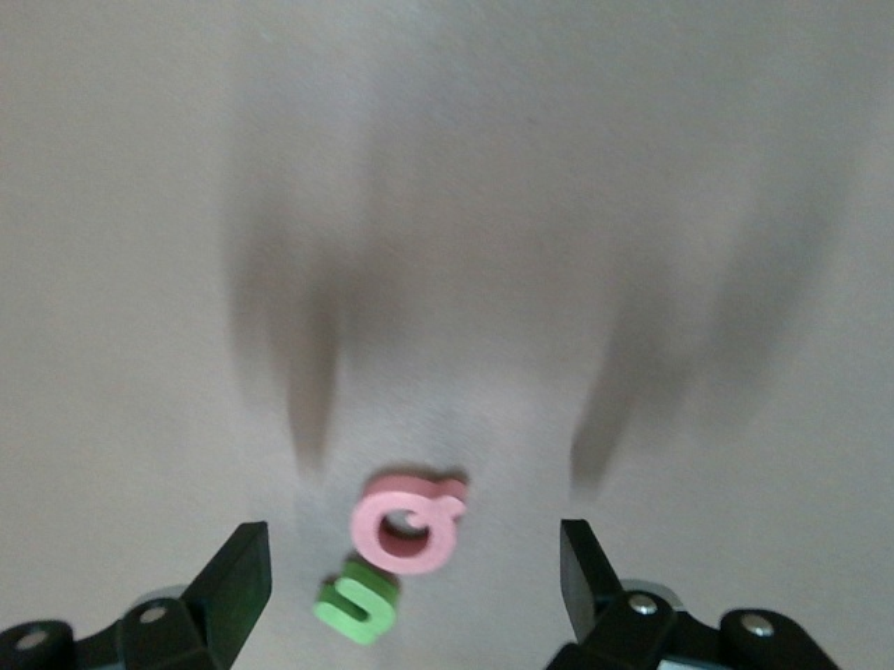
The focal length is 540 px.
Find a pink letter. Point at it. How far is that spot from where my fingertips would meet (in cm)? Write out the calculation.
Where the fingertips would meet: at (414, 533), depth ≈ 16.4 cm
Pink letter: at (433, 505), depth ≈ 16.9 cm
Forward = object depth − fingertip depth = 16.9 − 16.4 = 0.5 cm
Right of the fingertips ≈ 0.6 cm
Down from the fingertips ≈ -0.7 cm
Distance = √(forward² + right² + down²) = √(0.5² + 0.6² + (-0.7)²) = 1.0 cm
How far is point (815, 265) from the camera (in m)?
0.138
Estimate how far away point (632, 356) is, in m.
0.152
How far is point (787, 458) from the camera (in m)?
0.160
